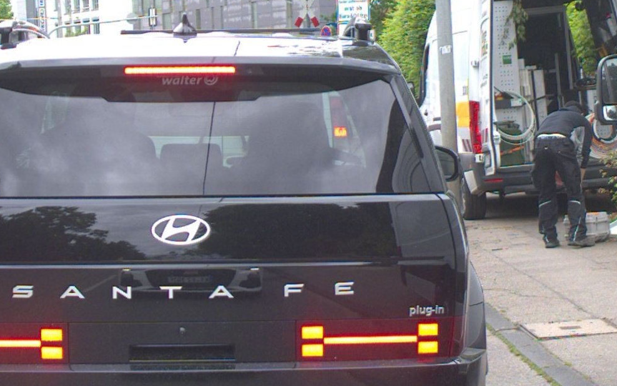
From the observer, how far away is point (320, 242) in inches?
238

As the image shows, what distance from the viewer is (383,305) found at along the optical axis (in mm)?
6029

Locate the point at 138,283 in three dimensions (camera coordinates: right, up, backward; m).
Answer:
(-0.46, -0.24, -5.75)

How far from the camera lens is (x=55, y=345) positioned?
603 cm

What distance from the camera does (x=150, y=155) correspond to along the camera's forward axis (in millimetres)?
7987

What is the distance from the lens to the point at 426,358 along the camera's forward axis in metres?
6.16

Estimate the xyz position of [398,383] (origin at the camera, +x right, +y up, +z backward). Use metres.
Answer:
(0.26, -0.54, -6.16)

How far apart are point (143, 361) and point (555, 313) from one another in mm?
8798

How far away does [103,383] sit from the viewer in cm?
607

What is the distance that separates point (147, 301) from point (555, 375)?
5.78 m

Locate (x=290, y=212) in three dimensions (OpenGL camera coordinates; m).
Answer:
(-0.05, -0.05, -6.02)

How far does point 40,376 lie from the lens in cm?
603

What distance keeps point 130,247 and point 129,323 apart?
0.74ft

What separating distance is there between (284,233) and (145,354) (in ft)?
1.72

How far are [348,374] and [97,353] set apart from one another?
715 mm

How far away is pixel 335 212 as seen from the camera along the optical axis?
20.0 feet

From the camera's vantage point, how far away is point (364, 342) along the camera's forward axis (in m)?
6.09
